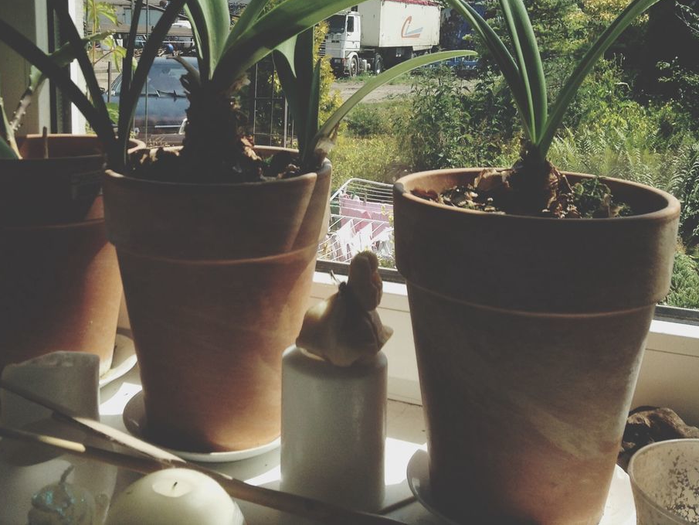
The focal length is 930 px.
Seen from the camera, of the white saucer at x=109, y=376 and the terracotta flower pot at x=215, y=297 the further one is the white saucer.
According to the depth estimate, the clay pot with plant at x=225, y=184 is 0.547 m from the camera.
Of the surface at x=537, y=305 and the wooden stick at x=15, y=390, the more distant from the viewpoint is the wooden stick at x=15, y=390.
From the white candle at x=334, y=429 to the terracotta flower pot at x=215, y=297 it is 0.104 m.
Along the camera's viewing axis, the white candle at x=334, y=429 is 0.538 m out.
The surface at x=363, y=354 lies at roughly 0.540 m from the camera.
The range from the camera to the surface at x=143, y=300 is 0.577 m.
